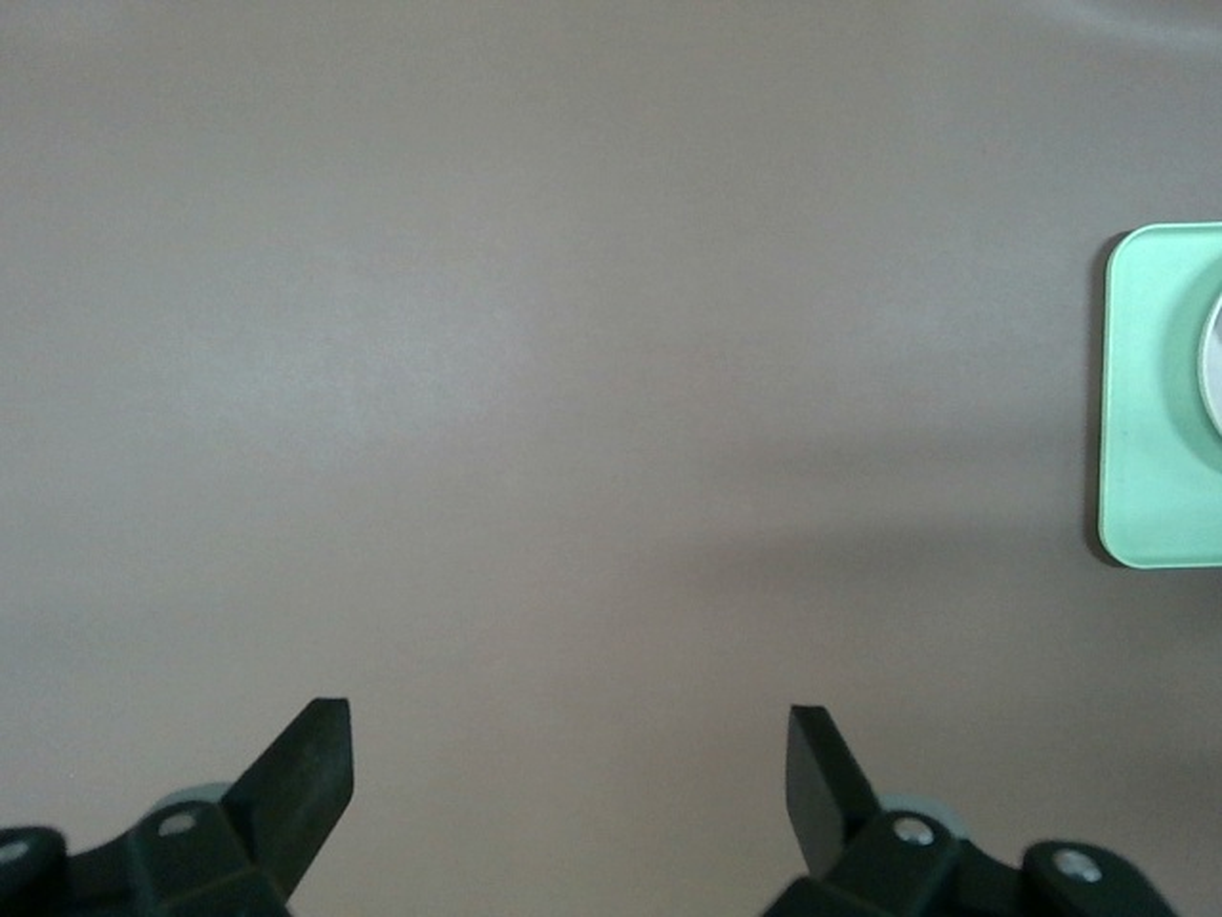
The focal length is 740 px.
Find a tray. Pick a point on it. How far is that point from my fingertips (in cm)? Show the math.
Where the fingertips would meet: at (570, 746), depth ≈ 16.4 cm
Tray: at (1159, 449), depth ≈ 57.7 cm
Ahead = object depth - fingertip depth = 57.7 - 16.4 = 41.3 cm
Right of the fingertips ≈ 43.8 cm
Down from the fingertips ≈ -7.5 cm
Straight-line distance = √(ahead² + right² + down²) = √(41.3² + 43.8² + (-7.5)²) = 60.7 cm
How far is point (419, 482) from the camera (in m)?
0.577
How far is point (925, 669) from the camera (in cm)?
59.1
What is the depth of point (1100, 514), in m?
0.581
